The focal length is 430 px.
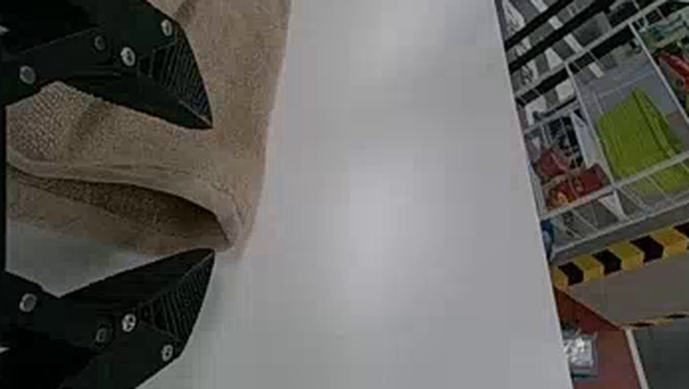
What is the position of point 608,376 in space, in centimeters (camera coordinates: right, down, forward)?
(137.9, 94.9, 217.9)

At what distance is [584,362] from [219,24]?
211.9 cm

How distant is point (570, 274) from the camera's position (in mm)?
2207

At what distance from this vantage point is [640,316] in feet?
7.869

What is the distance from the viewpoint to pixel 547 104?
3054mm

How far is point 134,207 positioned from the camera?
0.215 meters

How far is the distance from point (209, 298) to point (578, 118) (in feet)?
7.930

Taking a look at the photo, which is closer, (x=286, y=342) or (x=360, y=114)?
(x=286, y=342)

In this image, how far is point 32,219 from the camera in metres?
0.190

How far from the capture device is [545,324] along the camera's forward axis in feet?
1.380

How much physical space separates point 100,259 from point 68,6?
117 mm

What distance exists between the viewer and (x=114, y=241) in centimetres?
20.7

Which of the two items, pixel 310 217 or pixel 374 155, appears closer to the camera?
pixel 310 217

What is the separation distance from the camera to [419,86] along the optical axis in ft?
1.566

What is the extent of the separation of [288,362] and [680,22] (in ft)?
6.601

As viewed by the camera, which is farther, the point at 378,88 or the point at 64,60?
the point at 378,88

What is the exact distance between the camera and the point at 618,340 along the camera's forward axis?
2459 mm

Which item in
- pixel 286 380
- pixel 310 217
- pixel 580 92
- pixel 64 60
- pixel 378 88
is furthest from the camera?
pixel 580 92

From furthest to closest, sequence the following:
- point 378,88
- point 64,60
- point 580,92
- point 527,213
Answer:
1. point 580,92
2. point 527,213
3. point 378,88
4. point 64,60

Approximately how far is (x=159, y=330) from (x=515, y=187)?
1.521ft

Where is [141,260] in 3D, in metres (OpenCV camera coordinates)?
(-0.098, 0.032, 0.214)

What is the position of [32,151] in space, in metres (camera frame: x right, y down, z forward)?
(-0.136, -0.019, 0.194)

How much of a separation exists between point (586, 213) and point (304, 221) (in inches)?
74.70
